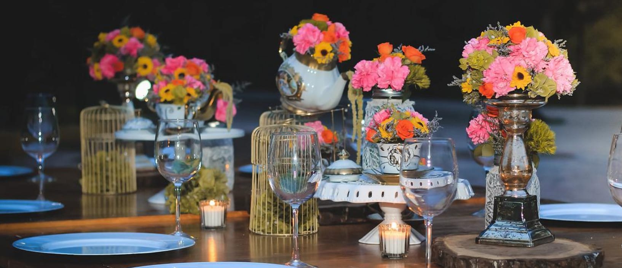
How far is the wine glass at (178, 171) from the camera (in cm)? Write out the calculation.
Edge pixels: (177, 119), (177, 236)
Actual size ≈ 34.3 cm
Apparent size = 236 - 119 = 117 px
Focal length ≈ 930 px
Distance = focal length * actual size / apparent size = 930 * 34.3 / 117 = 272.6 cm
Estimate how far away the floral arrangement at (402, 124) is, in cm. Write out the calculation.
Edge pixels: (364, 127), (440, 127)
Actual size ≈ 22.1 cm
Apparent size = 440 - 364 = 76 px
Distance = focal length * actual size / apparent size = 930 * 22.1 / 76 = 270.4 cm
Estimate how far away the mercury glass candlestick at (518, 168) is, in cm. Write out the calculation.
Edge pixels: (524, 93), (513, 246)
Actual size ≈ 39.7 cm
Apparent size = sqrt((524 - 513)^2 + (246 - 93)^2) = 153 px
Distance = focal length * actual size / apparent size = 930 * 39.7 / 153 = 241.3 cm
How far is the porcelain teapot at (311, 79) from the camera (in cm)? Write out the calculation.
Edge pixels: (275, 82), (347, 82)
Actual size ≈ 27.5 cm
Apparent size = 347 - 275 = 72 px
Distance = focal length * actual size / apparent size = 930 * 27.5 / 72 = 355.2 cm
